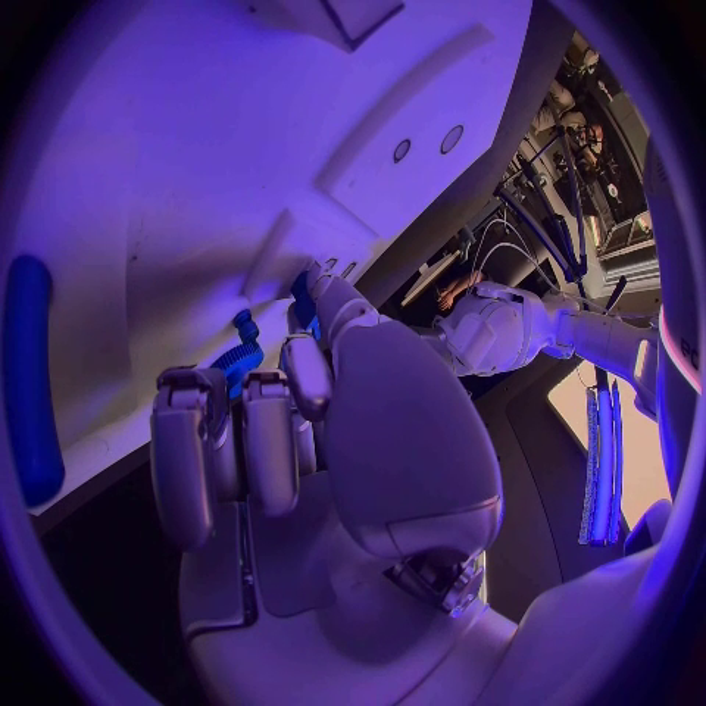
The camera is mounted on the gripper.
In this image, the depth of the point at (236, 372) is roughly 152 millimetres.
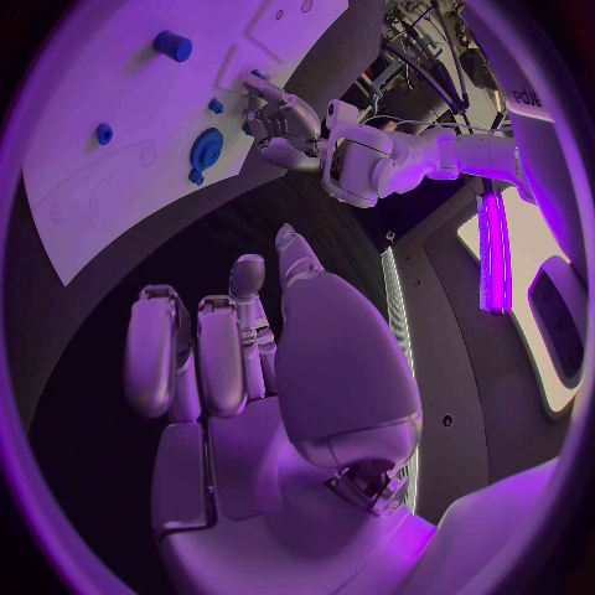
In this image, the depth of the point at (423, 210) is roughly 2218 millimetres.
